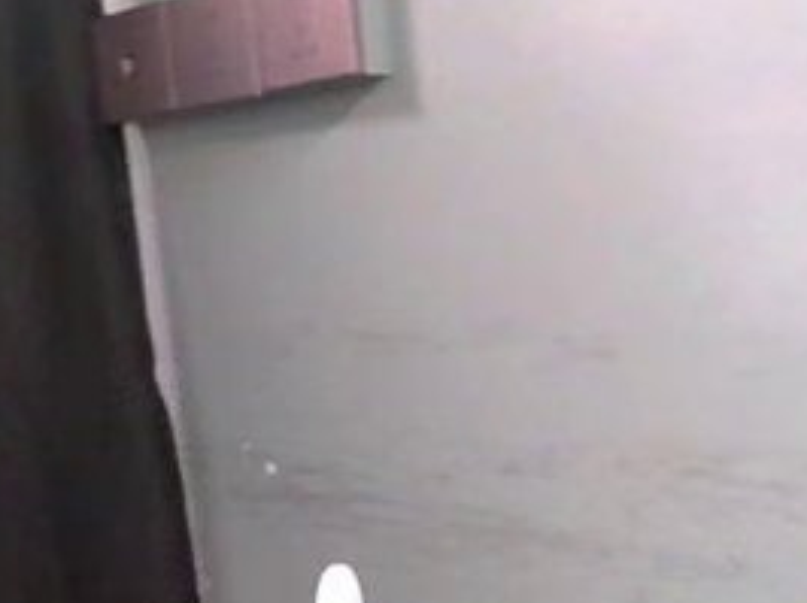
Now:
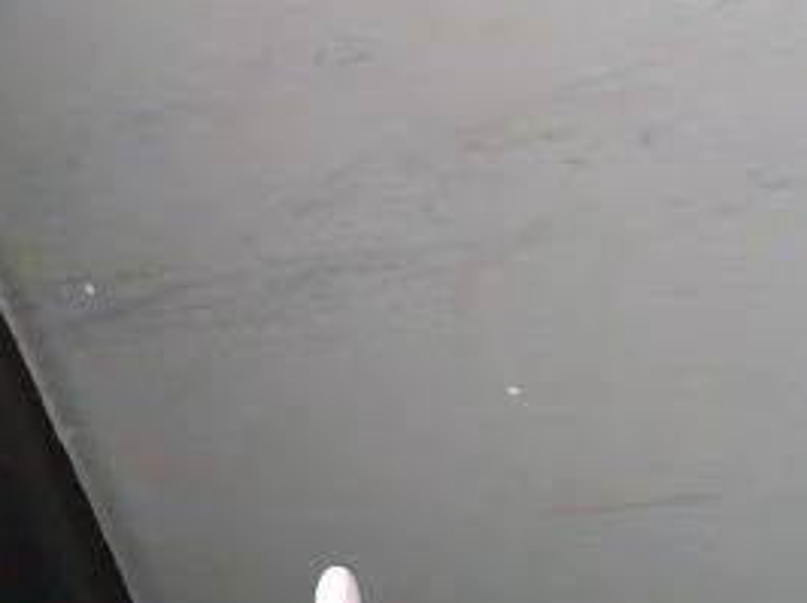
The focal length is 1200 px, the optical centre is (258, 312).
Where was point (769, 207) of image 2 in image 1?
out of view
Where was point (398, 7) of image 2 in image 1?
[657, 321]
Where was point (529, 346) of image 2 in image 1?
out of view
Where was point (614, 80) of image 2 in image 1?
out of view
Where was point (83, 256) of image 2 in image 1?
[273, 436]
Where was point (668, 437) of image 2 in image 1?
out of view
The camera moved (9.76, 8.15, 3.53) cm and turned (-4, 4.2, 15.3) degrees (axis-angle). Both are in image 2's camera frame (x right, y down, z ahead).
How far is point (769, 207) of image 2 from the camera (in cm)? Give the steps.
In image 1: out of view, so can't triangulate
Depth by eye ≈ 66.5 cm
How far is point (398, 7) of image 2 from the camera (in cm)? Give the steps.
In image 1: (657, 321)
Lens distortion: small
Corrected for the turn = (657, 321) rotated by (4, -4.2, -15.3) degrees = (542, 146)
Shift in x = 542 - 398 = 144 px
Pixels from centre = 542 - 258 = 284 px
Depth = (focal length × move right - pixels from centre × move ahead) / shift = (1200 × 9.76 - 284 × 3.53) / 144 = (11712 - 1002.52) / 144 = 10709.48 / 144 = 74.4 cm
